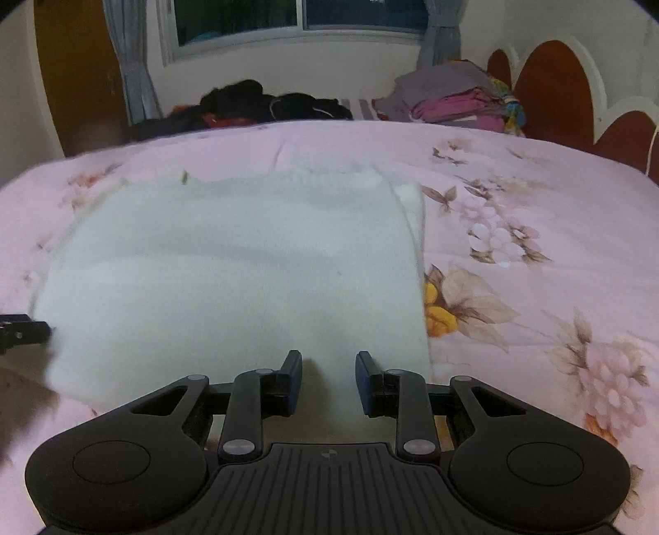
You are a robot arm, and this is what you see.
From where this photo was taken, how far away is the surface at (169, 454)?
5.1 centimeters
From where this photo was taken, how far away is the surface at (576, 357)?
17.1 centimeters
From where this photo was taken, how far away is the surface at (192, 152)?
41.6 centimeters
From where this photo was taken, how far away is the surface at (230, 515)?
3.9 centimeters
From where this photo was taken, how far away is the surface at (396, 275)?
22.4 centimeters
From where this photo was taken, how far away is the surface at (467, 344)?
18.9 centimeters
